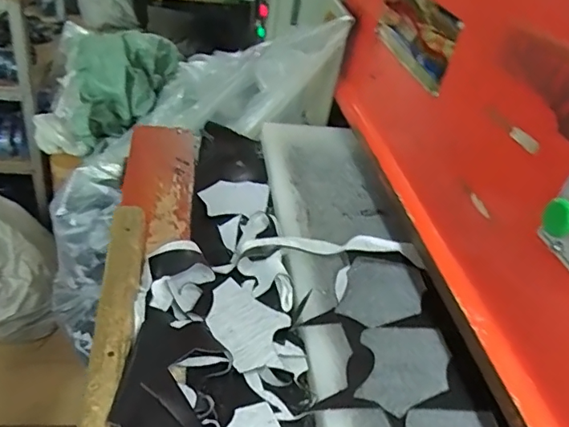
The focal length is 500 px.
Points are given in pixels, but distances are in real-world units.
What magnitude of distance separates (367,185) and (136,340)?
47.3cm

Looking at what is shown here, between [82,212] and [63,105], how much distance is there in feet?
2.597

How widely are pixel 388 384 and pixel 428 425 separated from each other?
57mm

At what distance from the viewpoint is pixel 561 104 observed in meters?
0.460

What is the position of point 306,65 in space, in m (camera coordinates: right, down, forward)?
(0.041, -0.283, 0.956)

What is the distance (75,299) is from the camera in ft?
4.193

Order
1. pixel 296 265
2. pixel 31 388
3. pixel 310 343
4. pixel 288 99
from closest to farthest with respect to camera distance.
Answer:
pixel 310 343, pixel 296 265, pixel 288 99, pixel 31 388

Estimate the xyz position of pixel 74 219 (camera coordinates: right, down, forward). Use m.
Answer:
(-0.449, 0.013, 1.068)

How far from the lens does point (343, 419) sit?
1.680ft

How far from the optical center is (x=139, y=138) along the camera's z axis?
2.927 ft

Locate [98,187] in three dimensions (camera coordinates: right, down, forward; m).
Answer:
(-0.407, -0.057, 1.094)

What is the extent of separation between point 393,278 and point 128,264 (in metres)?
0.347

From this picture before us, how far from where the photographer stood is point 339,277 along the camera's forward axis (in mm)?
666

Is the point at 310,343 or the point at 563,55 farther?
the point at 310,343

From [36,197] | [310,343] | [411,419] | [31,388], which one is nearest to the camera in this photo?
[411,419]

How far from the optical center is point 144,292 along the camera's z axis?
0.604m

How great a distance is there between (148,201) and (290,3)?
2.824ft

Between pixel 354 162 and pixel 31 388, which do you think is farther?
pixel 31 388

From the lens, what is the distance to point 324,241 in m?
0.722

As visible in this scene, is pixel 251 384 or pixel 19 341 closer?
pixel 251 384

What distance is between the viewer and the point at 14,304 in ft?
5.172

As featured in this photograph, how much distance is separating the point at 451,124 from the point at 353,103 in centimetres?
32.3

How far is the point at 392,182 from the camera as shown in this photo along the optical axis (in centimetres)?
75.6
